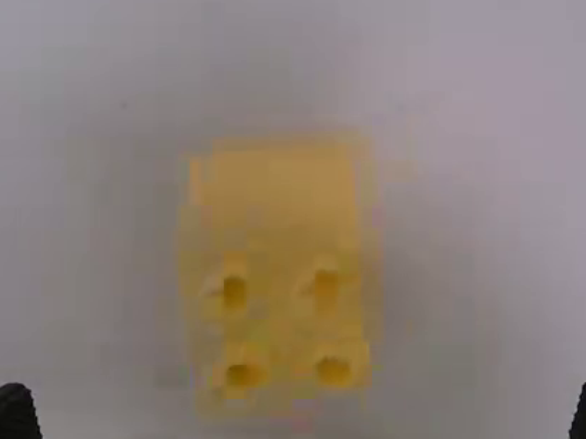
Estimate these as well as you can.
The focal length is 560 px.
What's the depth of the spot at (268, 24) in this frame? No need to be exact. Reply in plain English.
Answer:
About 4 inches from the camera.
What's the distance from my viewpoint to the spot at (566, 341)? No need to be exact. Reply in plain English.
Answer:
Looks like 5 inches.
Straight-line distance, the spot at (268, 24) to the spot at (200, 405)? No need to be exact. Reply in plain English.
Answer:
approx 3 inches
How far from the camera would you say the spot at (409, 147) is? No need to be exact. Reply in plain English.
Answer:
The spot at (409, 147) sits about 5 inches away.
Distance of the spot at (311, 218) relative to the spot at (566, 341)? No need to be exact. Reply in plain English.
Answer:
About 3 inches apart.
I want to know how far the spot at (200, 405) is from the camera. No need to be exact. Reply in plain English.
Answer:
It's 5 inches away.
please estimate depth for the spot at (311, 218)
No need to be exact. Reply in plain English.
Answer:
The camera is 4 inches from the spot at (311, 218).
